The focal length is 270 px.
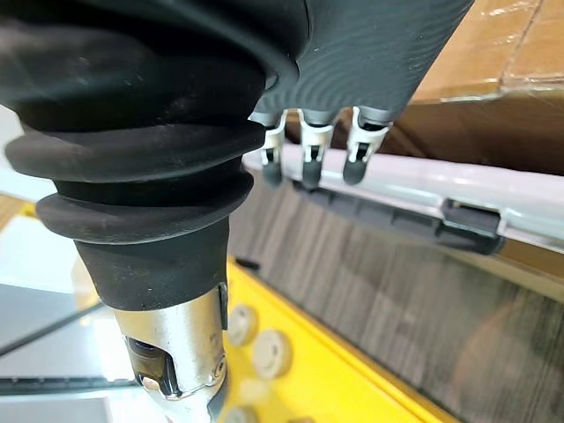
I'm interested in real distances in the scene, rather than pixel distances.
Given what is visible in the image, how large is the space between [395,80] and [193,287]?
9.0 cm

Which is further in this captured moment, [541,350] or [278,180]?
[541,350]

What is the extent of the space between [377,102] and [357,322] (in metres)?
0.607

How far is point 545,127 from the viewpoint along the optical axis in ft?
0.395

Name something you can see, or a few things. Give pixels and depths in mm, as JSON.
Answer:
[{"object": "wood-look floor", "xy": [370, 292], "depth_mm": 613}]

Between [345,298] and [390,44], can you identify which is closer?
[390,44]

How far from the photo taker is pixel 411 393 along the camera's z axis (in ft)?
1.646

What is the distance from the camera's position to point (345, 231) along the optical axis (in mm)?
710

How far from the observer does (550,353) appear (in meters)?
0.407

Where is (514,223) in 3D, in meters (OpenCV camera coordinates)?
(0.110, 0.001, 0.123)

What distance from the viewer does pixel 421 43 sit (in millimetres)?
72

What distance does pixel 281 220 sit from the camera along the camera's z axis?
0.875 meters

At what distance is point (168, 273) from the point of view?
0.231ft

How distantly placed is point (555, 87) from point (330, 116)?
87mm

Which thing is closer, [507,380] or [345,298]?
[507,380]

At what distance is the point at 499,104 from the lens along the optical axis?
0.395 ft

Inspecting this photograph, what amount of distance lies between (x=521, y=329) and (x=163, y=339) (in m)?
0.586

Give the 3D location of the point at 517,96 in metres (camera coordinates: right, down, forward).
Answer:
(0.103, -0.053, 0.112)
